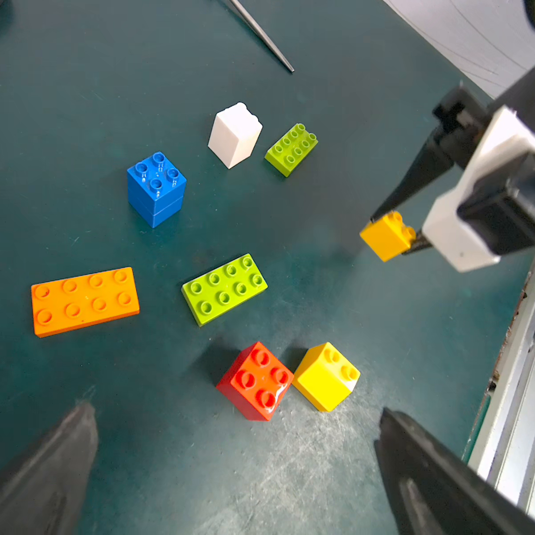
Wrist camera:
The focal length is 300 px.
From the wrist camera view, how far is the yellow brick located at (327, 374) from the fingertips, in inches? 5.1 inches
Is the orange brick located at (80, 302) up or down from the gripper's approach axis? down
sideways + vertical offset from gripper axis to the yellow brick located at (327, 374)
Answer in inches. right: 2.4 inches and down: 2.8 inches
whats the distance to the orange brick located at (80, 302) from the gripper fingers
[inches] 5.9 inches
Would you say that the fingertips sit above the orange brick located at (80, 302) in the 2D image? no
